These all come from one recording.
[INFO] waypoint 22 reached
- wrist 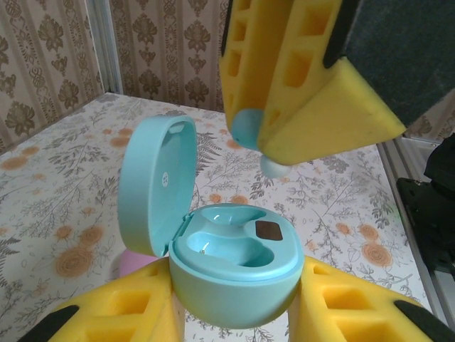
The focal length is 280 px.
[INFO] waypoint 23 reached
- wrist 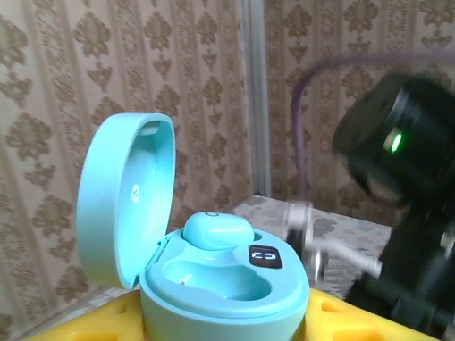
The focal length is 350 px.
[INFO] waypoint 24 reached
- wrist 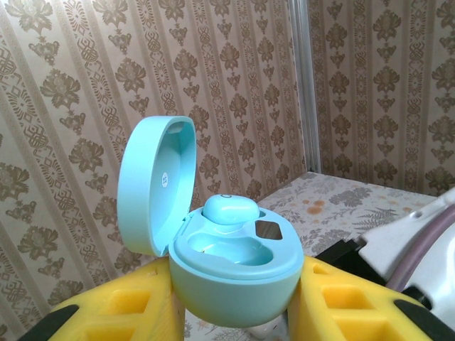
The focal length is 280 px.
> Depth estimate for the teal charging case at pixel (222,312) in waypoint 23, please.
2.5 in
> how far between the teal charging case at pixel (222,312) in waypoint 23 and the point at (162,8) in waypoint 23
28.0 in
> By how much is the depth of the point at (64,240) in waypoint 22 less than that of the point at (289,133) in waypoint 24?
23.5 in
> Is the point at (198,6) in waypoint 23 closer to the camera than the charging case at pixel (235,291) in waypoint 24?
no
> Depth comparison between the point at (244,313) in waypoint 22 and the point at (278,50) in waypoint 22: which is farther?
the point at (278,50) in waypoint 22
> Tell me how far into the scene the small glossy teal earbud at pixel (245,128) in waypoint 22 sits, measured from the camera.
3.9 in
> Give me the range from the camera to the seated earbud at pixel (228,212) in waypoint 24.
3.8 in
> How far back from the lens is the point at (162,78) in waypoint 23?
27.6 in
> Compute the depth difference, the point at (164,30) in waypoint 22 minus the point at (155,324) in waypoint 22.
24.8 in
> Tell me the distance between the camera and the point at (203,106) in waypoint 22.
30.8 in
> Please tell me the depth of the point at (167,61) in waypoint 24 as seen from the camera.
25.6 in
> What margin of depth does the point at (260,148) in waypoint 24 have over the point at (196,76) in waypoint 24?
7.2 in
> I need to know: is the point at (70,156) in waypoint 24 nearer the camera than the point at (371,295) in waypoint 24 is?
no
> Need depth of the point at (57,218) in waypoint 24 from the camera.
22.1 in
